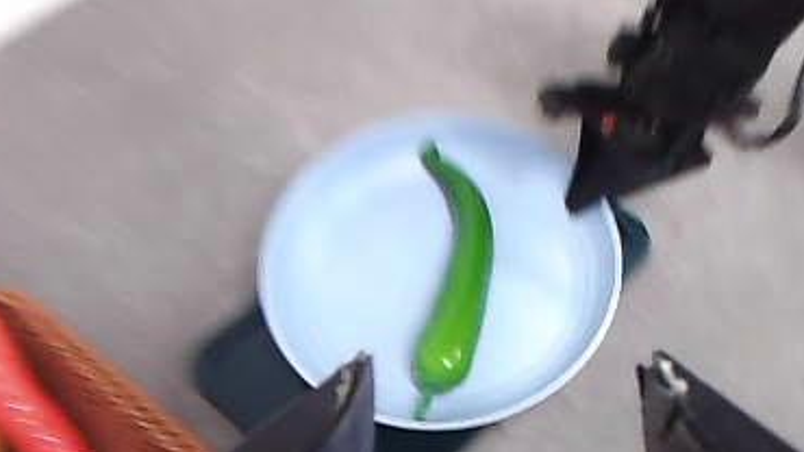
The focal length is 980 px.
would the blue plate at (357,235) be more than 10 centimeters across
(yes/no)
Yes.
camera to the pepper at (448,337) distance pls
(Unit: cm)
Roughly 56.0 centimeters.
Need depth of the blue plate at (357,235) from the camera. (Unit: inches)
Roughly 25.2 inches.
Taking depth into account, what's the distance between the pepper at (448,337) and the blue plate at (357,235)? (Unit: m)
Roughly 0.117 meters.
